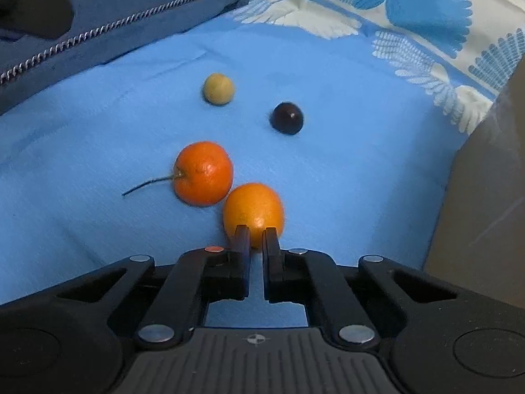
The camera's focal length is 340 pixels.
<question>If you index the photo as a matrix with rows counted from the top, does the dark fruit at pixel (x=287, y=118) sit in an earlier row than the smaller oval orange fruit at pixel (x=254, y=206)?</question>
<answer>yes</answer>
<question>A time-of-flight sensor at the camera times light round trips. Which gives the shorter round trip: the dark fruit at pixel (x=287, y=118) or the smaller oval orange fruit at pixel (x=254, y=206)?</question>
<answer>the smaller oval orange fruit</answer>
